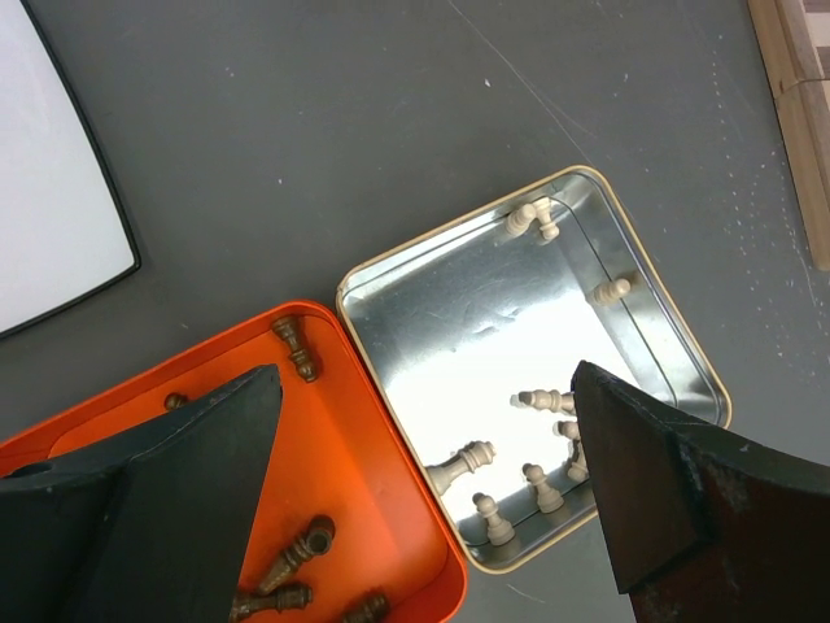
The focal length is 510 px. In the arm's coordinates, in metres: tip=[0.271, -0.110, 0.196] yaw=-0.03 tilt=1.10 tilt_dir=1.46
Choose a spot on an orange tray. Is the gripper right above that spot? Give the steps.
Orange tray: pixel (341, 461)
Going straight down, the gripper lands at: (393, 400)
Error right in the image ≈ -0.028 m
Error up in the image ≈ -0.034 m
Image right, in the arm's axes = (cos(yaw), sin(yaw)) = (cos(-0.03), sin(-0.03)) = (1.000, -0.030)
Image up, in the arm's axes = (-sin(yaw), cos(yaw)) = (0.030, 1.000)
Move = error right × image right + error up × image up = -0.028 × (1.000, -0.030) + (-0.034) × (0.030, 1.000) = (-0.029, -0.033) m
New position = tip + move = (0.271, -0.110) + (-0.029, -0.033) = (0.242, -0.143) m
Distance to move = √((-0.029)² + (-0.033)²) = 0.044 m
Lined up (within 0.02 m)? 0.044 ≥ 0.02, so no
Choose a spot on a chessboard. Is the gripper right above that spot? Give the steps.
Chessboard: pixel (791, 26)
Going straight down, the gripper lands at: (393, 400)
Error right in the image ≈ 0.308 m
Error up in the image ≈ 0.291 m
Image right, in the arm's axes = (cos(yaw), sin(yaw)) = (cos(-0.03), sin(-0.03)) = (1.000, -0.030)
Image up, in the arm's axes = (-sin(yaw), cos(yaw)) = (0.030, 1.000)
Move = error right × image right + error up × image up = 0.308 × (1.000, -0.030) + 0.291 × (0.030, 1.000) = (0.317, 0.282) m
New position = tip + move = (0.271, -0.110) + (0.317, 0.282) = (0.588, 0.172) m
Distance to move = √(0.317² + 0.282²) = 0.424 m
Lined up (within 0.02 m)? 0.424 ≥ 0.02, so no
